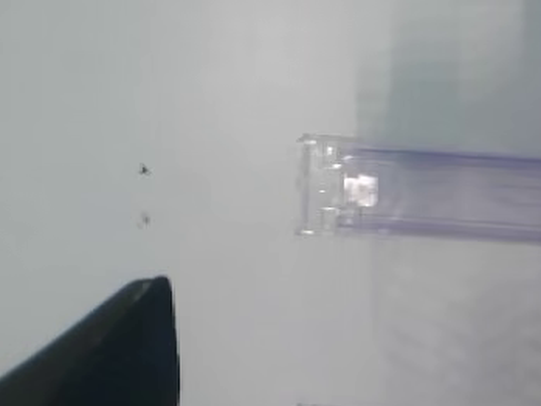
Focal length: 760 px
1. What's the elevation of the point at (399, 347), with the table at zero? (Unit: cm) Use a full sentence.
The point at (399, 347) is 0.0 cm above the table.
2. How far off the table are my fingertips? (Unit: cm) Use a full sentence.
The fingertips are 17.4 cm off the table.
